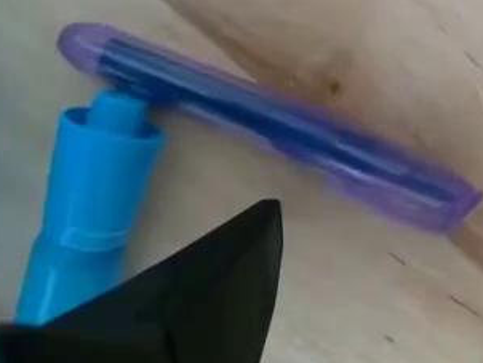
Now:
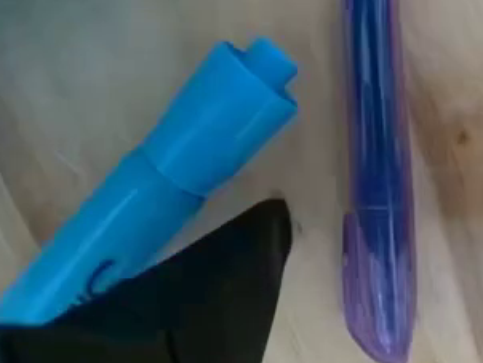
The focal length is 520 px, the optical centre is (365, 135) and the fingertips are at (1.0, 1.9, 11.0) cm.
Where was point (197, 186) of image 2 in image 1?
[105, 242]
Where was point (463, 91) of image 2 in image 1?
[309, 48]
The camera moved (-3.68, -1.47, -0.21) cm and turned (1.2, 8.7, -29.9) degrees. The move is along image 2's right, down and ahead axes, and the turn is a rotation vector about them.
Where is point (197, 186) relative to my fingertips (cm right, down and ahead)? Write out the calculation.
Match in image 1: (105, 242)
Lens distortion: small
With the camera's turn undone = (105, 242) rotated by (-1.2, -8.7, 29.9) degrees = (-25, 84)
Disparity in x = -25 - 197 = -222 px
Pixels from centre = -25 - 365 = -390 px
Depth = (focal length × move right - pixels from centre × move ahead) / disparity = (520 × (-3.68) - (-390) × (-0.21)) / (-222) = (-1913.6 - 81.9) / (-222) = -1995.5 / (-222) = 9.0 cm
Right of the camera = (x - centre x) × depth / focal length = (197 - 365) × 9.0 / 520 = -2.9 cm
Down from the camera = (y - centre y) × depth / focal length = (186 - 135) × 9.0 / 520 = 0.9 cm
Offset = (right, down, depth) - fingertips = (-2.9, 0.9, 9.0) - (1.0, 1.9, 11.0) = (-3.9, -1.0, -2.0) cm
Would closing now pinch that exact spot? maybe
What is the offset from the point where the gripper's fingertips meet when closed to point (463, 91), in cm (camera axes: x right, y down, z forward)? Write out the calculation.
Match in image 1: (309, 48)
Lens distortion: small
With the camera's turn undone = (309, 48) rotated by (-1.2, -8.7, 29.9) degrees = (281, 20)
Disparity in x = 281 - 463 = -182 px
Pixels from centre = 281 - 365 = -84 px
Depth = (focal length × move right - pixels from centre × move ahead) / disparity = (520 × (-3.68) - (-84) × (-0.21)) / (-182) = (-1913.6 - 17.64) / (-182) = -1931.24 / (-182) = 10.6 cm
Right of the camera = (x - centre x) × depth / focal length = (463 - 365) × 10.6 / 520 = 2.0 cm
Down from the camera = (y - centre y) × depth / focal length = (91 - 135) × 10.6 / 520 = -0.9 cm
Offset = (right, down, depth) - fingertips = (2.0, -0.9, 10.6) - (1.0, 1.9, 11.0) = (1.0, -2.8, -0.4) cm
Would closing now pinch that exact spot? no
